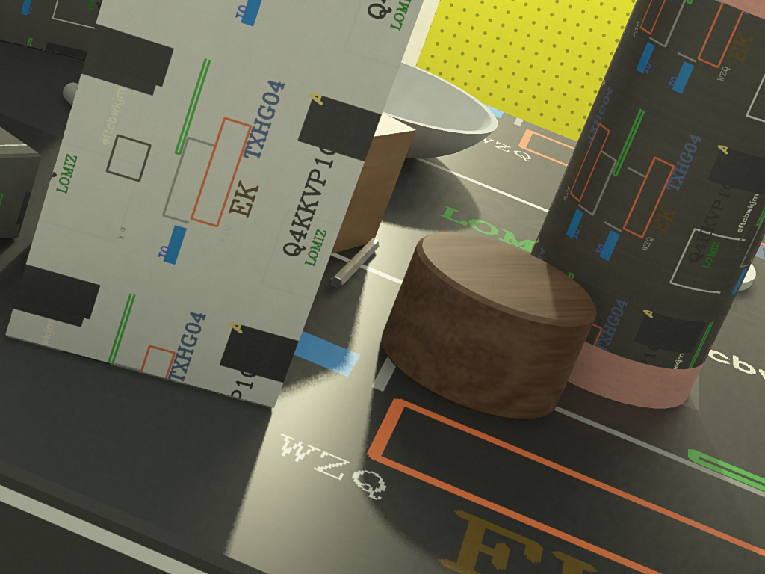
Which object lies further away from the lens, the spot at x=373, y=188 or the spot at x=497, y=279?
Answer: The spot at x=373, y=188
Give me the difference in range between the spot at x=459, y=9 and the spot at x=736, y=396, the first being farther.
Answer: 214.3 centimetres
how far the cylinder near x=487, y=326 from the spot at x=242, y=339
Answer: 7.9 centimetres
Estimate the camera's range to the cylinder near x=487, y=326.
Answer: 44.2 centimetres
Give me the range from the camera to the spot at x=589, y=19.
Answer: 264.9 centimetres
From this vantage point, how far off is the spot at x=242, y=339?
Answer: 40.0 centimetres
